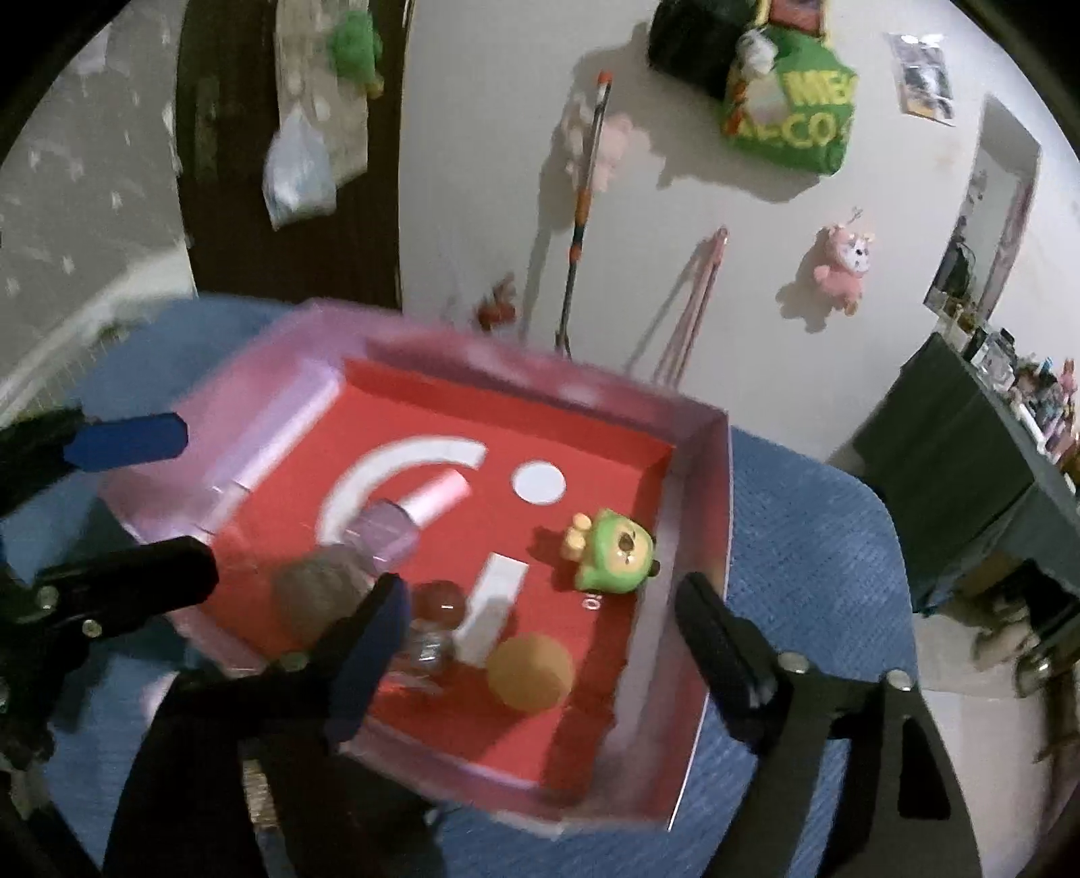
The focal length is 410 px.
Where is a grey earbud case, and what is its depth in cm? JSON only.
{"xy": [314, 585], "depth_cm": 17.9}
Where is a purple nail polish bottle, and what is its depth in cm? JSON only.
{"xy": [399, 524], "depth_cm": 21.0}
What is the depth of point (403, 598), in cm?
10.7
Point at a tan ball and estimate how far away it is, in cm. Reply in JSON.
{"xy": [530, 673], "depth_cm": 16.8}
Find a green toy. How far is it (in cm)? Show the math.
Location: (611, 548)
Edge pixels: (562, 551), (654, 551)
Size in pixels = 654 - 562 = 92 px
True size ≈ 4.7 cm
Depth = focal length * true size / size in pixels = 410 * 4.7 / 92 = 20.9 cm
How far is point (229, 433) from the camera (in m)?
0.23
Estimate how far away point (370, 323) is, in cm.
27.5
